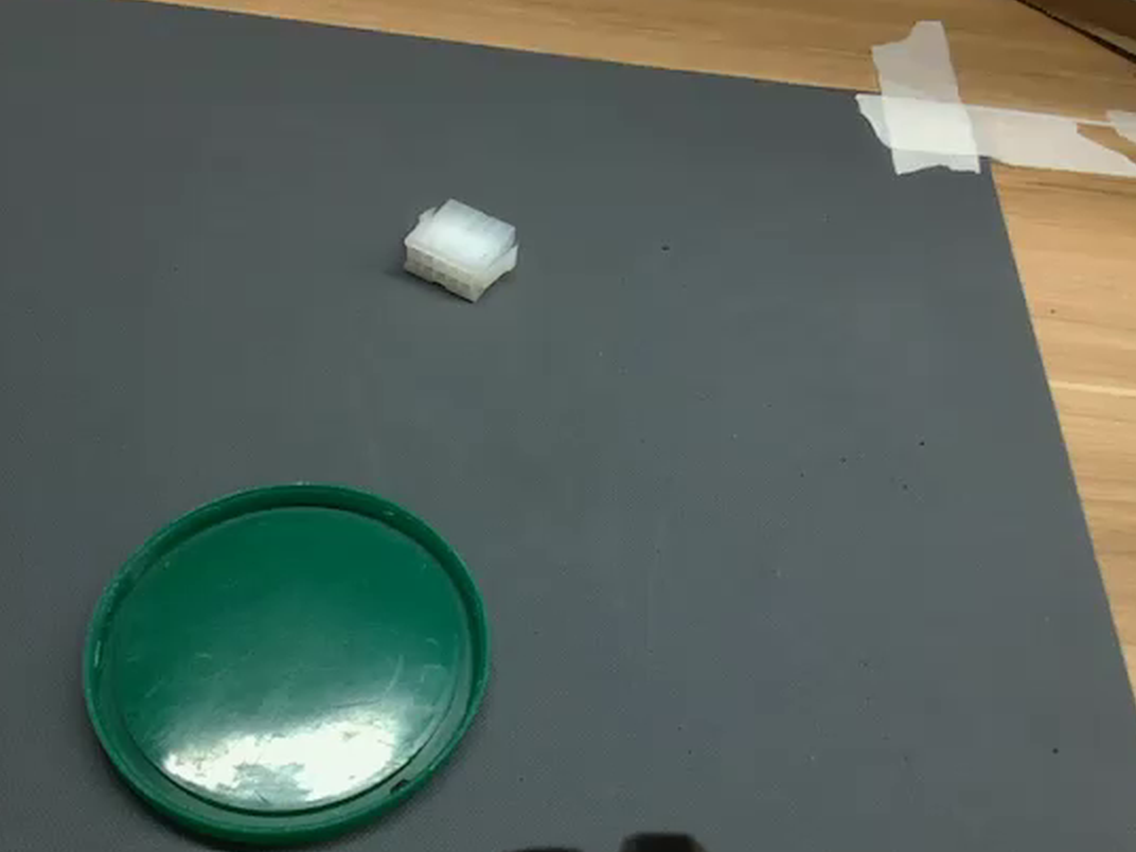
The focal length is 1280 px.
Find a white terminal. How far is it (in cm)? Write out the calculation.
Pixel: (460, 251)
Endpoints: (413, 227), (509, 272)
Span in pixels = √((509 − 413)² + (272 − 227)²) = 106 px
Physical span ≈ 3.0 cm
Distance = focal length × physical span / span in pixels = 1280 × 3.0 / 106 = 36.2 cm
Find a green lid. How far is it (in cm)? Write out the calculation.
Pixel: (287, 662)
Endpoints: (108, 759), (465, 564)
Span in pixels = √((465 − 108)² + (759 − 564)²) = 407 px
Physical span ≈ 8.7 cm
Distance = focal length × physical span / span in pixels = 1280 × 8.7 / 407 = 27.4 cm
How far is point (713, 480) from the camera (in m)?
0.338
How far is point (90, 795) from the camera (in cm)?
26.5
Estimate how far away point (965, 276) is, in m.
0.403
